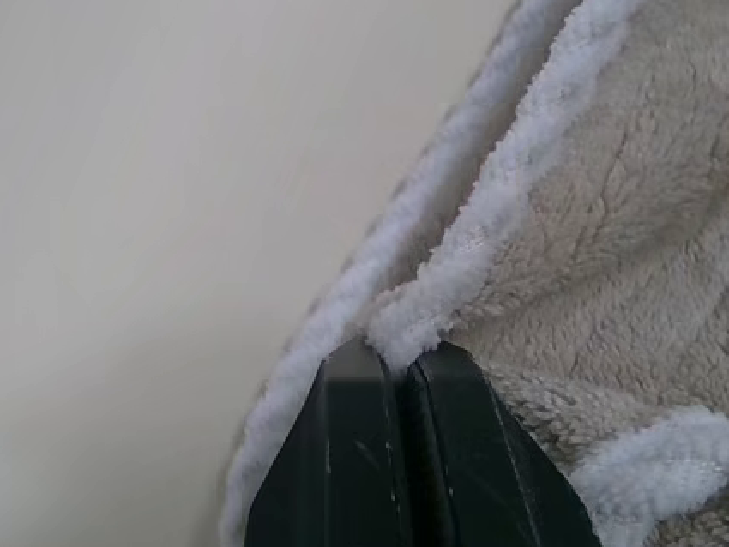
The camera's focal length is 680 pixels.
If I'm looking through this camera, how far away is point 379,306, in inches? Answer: 3.6 inches
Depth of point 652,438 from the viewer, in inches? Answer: 3.1 inches
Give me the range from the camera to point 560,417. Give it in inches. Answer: 3.3 inches
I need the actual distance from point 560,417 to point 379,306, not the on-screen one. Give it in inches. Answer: 1.1 inches
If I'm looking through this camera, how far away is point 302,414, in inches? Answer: 2.8 inches
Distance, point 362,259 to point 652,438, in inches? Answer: 2.0 inches
